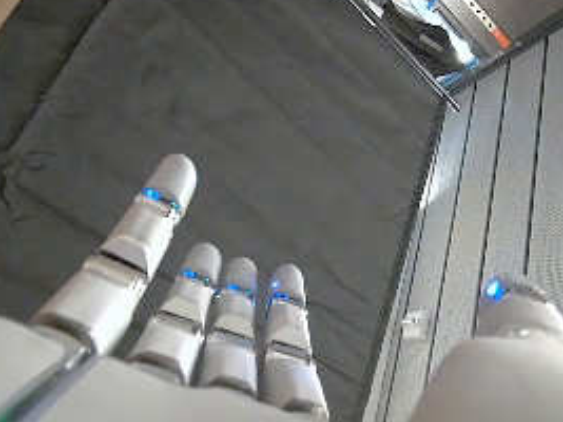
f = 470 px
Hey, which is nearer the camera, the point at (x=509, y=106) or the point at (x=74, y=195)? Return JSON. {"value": "point at (x=74, y=195)"}
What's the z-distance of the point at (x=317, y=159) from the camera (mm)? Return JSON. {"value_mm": 1036}
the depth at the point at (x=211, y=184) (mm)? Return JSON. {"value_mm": 884}
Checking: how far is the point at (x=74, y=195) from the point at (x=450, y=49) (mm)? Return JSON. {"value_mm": 2163}
